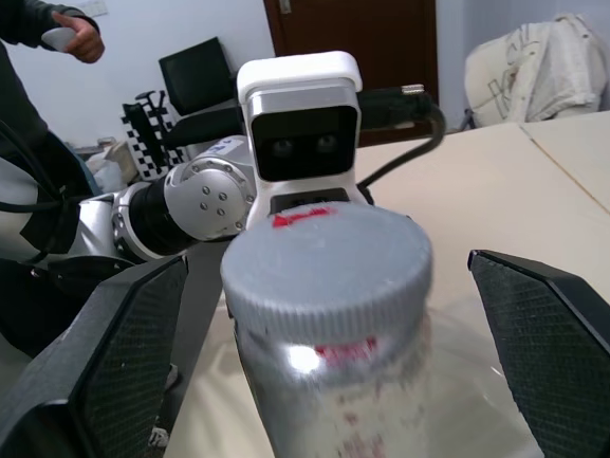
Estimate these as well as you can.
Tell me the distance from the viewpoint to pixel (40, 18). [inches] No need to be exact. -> 35 inches
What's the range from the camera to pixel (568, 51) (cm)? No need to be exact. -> 104 centimeters
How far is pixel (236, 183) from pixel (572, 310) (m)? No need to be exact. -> 0.22 meters
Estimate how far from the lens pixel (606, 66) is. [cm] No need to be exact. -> 103 centimeters
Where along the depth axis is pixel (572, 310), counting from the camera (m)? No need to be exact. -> 0.07 meters
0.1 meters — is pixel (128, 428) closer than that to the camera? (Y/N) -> Y
